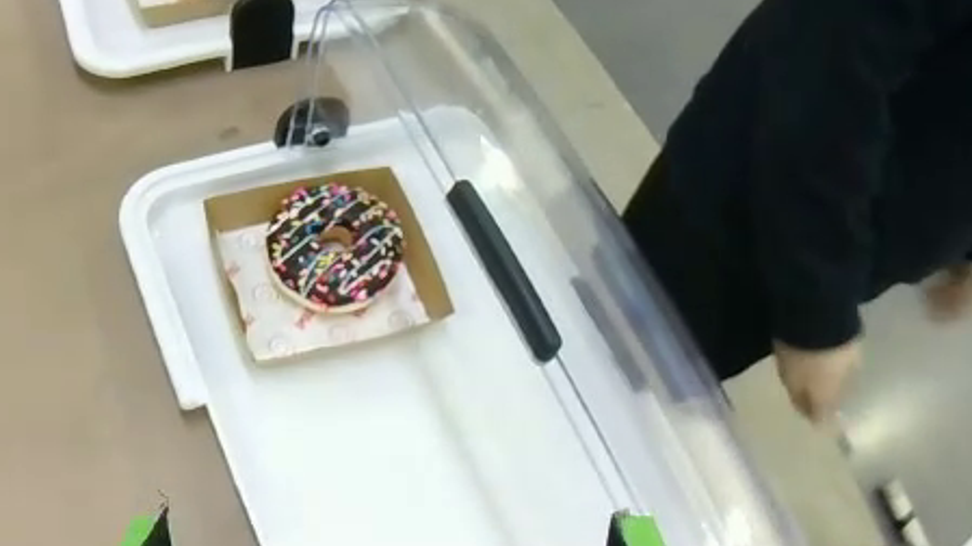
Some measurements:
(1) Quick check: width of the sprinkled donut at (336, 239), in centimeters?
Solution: 9.2
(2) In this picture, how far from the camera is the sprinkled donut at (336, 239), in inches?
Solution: 20.8
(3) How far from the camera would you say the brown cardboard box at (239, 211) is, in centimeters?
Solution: 54.1
